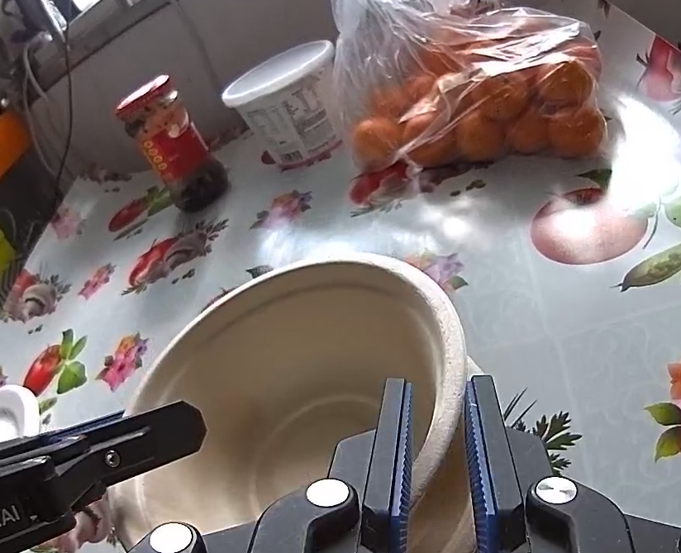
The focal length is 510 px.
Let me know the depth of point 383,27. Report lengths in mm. The depth is 346 millimetres.
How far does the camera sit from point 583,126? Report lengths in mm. Depth: 293 millimetres.
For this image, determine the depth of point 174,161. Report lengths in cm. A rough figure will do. I'd estimate 48 centimetres.
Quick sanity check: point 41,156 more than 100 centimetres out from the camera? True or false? False
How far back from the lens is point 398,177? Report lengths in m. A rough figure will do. Close to 0.39 metres.
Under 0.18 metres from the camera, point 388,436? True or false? True
